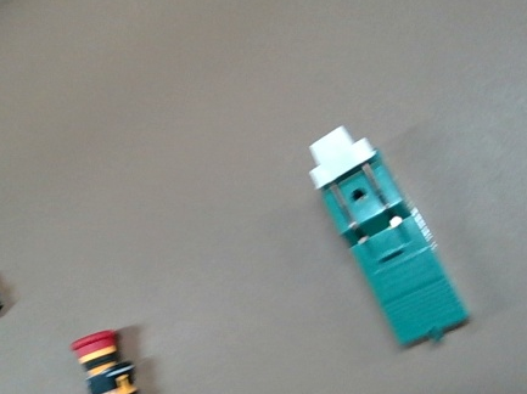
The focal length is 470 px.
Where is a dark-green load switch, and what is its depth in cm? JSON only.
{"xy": [385, 230], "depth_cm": 28.7}
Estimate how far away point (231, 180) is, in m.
0.38
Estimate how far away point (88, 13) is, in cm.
46.2
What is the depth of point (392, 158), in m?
0.32
